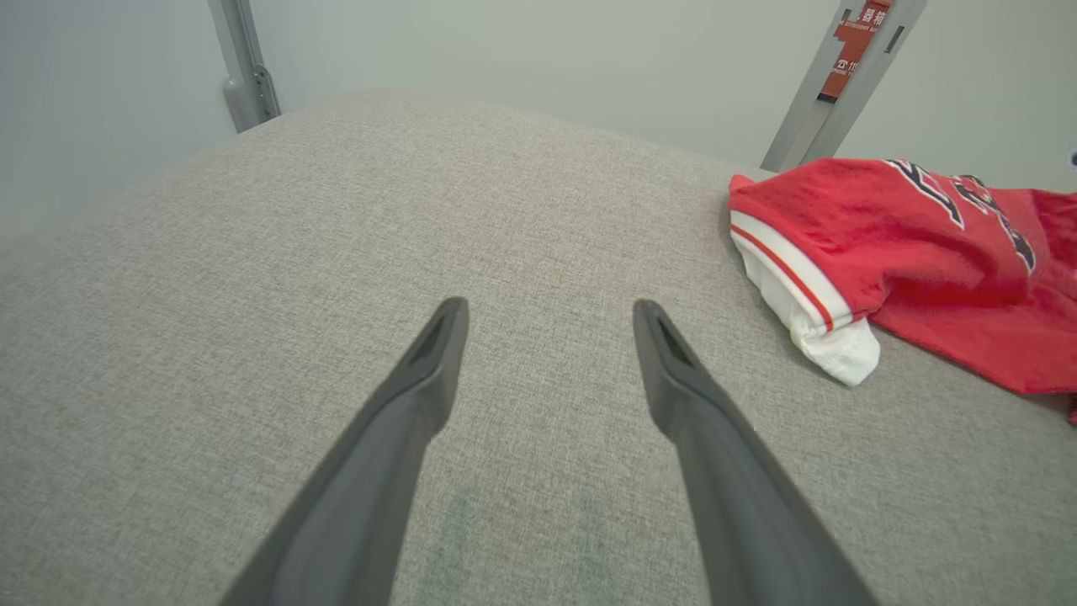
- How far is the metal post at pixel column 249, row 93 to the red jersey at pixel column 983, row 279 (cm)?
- About 100.9 cm
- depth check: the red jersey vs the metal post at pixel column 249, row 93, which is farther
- The metal post
